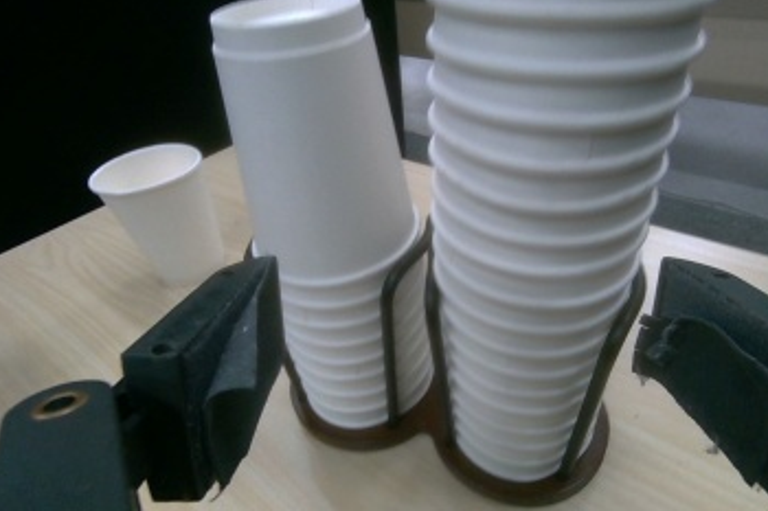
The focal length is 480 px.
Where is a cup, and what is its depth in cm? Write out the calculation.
Position in the image: (161, 196)
Endpoints: (132, 238), (203, 183)
Span in the image = √((203 − 132)² + (238 − 183)²) = 90 px
Real span ≈ 7.7 cm
Distance from the camera = focal length × real span / span in the image = 480 × 7.7 / 90 = 41.1 cm
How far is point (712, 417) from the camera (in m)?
0.079
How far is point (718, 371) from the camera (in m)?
0.076
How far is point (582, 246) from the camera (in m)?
0.157
